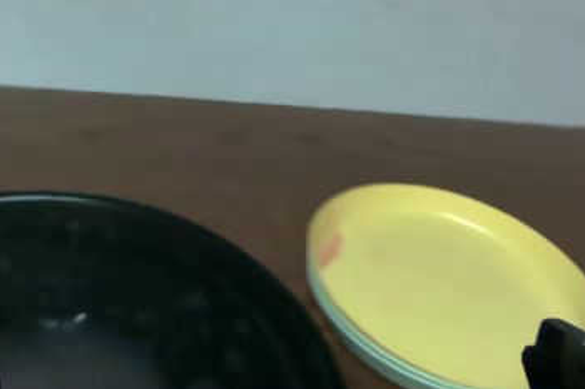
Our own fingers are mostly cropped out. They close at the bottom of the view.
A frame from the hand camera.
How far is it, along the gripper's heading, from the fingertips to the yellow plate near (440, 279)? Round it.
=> 9 in
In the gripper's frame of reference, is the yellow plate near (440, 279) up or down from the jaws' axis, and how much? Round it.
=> down by 6 in
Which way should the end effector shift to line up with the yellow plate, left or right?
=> right
